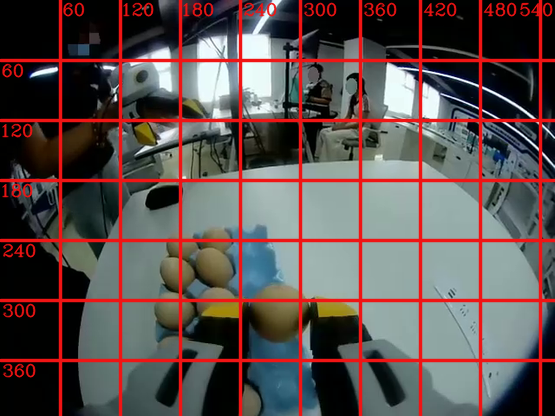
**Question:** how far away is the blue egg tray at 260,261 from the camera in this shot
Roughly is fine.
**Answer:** 9 in

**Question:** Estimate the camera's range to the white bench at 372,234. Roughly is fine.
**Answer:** 11 in

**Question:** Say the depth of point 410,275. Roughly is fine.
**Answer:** 8 in

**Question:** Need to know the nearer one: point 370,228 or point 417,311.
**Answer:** point 417,311

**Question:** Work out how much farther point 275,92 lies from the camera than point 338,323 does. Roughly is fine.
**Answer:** 135 in

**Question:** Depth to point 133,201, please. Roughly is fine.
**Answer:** 15 in

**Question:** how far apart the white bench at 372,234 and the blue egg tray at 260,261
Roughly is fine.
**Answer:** 8 in

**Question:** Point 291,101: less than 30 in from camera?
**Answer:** no

